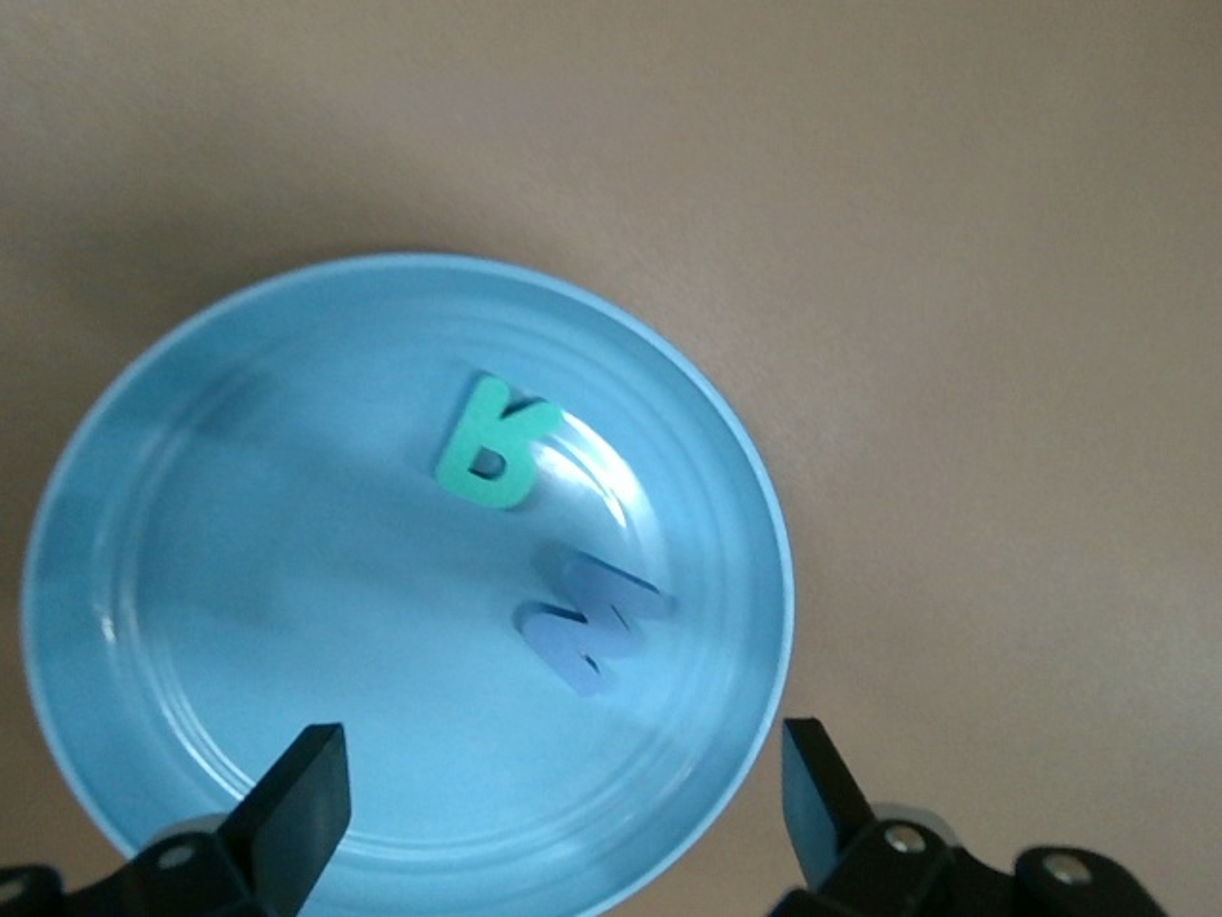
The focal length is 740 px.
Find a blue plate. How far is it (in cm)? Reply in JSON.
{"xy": [766, 516], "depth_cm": 20.3}
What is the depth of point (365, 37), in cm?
18.8
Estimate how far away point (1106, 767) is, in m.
0.265
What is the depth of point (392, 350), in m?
0.194
